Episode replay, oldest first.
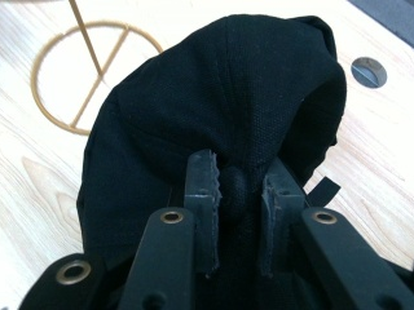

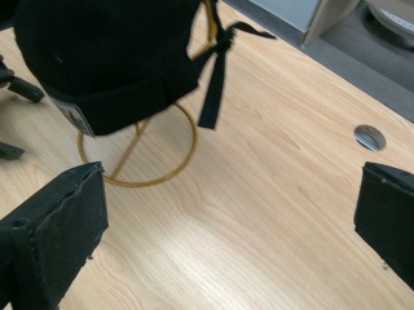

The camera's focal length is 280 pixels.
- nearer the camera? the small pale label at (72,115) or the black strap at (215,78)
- The small pale label
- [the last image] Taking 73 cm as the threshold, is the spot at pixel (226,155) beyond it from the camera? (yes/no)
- No
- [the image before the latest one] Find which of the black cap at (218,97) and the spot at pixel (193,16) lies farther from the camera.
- The spot at pixel (193,16)
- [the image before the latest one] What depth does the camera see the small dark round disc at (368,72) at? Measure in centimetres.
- 37.5 cm
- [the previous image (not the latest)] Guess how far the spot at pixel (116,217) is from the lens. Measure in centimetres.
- 13.0 cm
